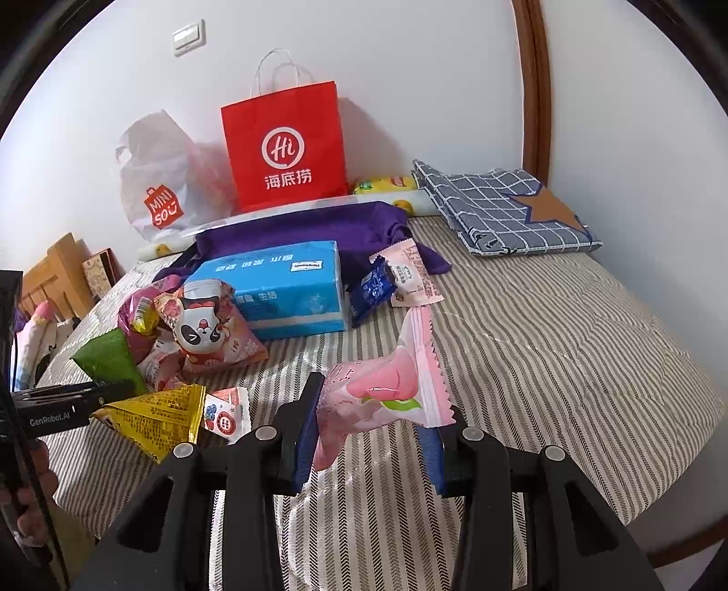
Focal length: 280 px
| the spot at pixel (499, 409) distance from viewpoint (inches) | 7 |
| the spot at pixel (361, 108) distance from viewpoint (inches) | 19 |
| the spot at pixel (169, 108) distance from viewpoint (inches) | 16 |
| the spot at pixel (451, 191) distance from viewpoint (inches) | 16 |
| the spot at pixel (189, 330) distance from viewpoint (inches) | 6 |
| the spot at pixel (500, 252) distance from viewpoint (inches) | 13 |
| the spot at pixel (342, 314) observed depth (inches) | 9 |
